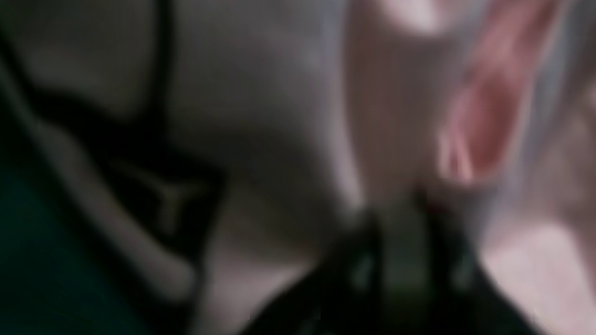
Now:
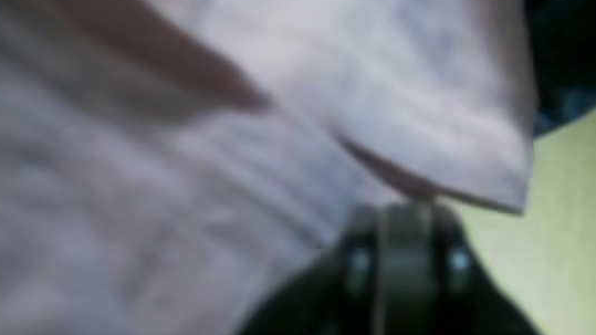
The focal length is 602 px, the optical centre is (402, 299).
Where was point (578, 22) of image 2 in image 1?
out of view
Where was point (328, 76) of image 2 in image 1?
out of view
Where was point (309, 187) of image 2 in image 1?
out of view
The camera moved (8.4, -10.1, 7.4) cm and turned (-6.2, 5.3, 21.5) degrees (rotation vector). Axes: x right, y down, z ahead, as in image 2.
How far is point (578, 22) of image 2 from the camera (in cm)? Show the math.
Match in image 1: out of view, so can't triangulate
Depth: about 72.0 cm
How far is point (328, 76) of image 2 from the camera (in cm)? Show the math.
Match in image 1: out of view, so can't triangulate
Depth: about 14.2 cm
